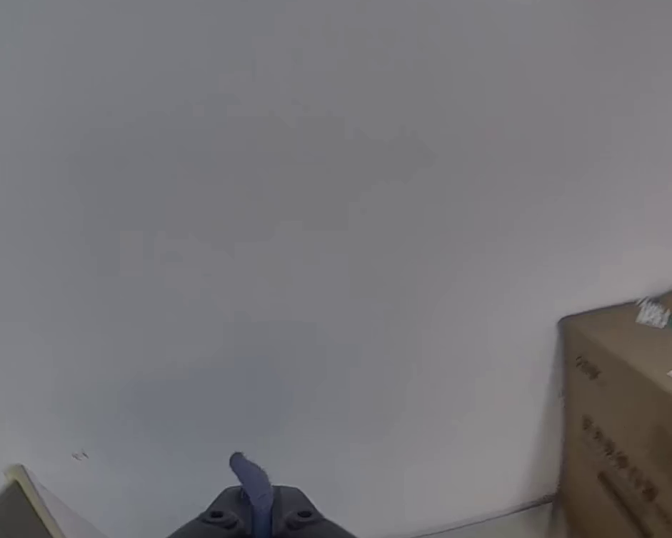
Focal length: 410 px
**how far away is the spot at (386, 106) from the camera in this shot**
The camera sees the spot at (386, 106) at a depth of 30.3in.

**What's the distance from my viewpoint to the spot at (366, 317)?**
Seen from the camera, the spot at (366, 317) lies at a depth of 32.5in.

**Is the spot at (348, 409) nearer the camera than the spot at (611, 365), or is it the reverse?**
Between the spot at (348, 409) and the spot at (611, 365), the one more in the foreground is the spot at (611, 365).

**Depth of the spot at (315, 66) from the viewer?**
The distance between the lens and the spot at (315, 66) is 29.7in.

